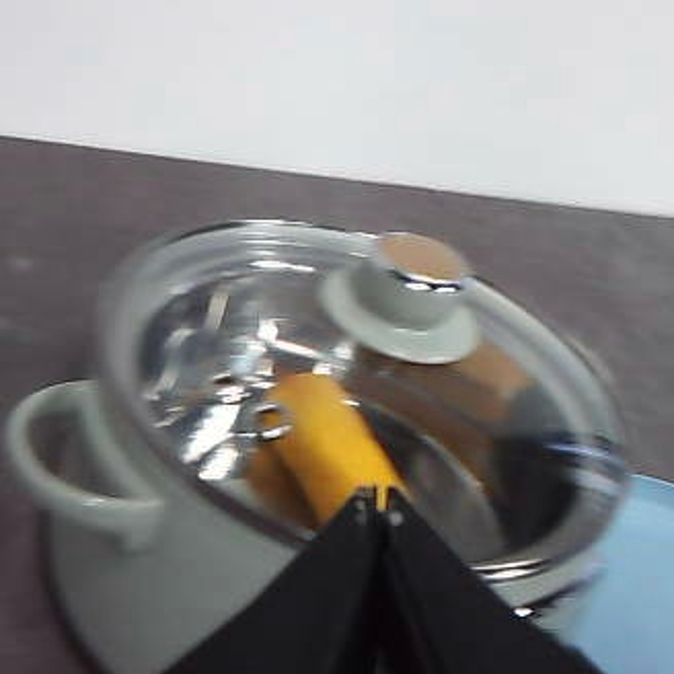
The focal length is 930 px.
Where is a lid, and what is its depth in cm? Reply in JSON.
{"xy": [492, 416], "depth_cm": 49.0}
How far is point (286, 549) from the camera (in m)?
0.312
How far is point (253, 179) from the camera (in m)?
0.850
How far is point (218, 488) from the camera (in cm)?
31.6
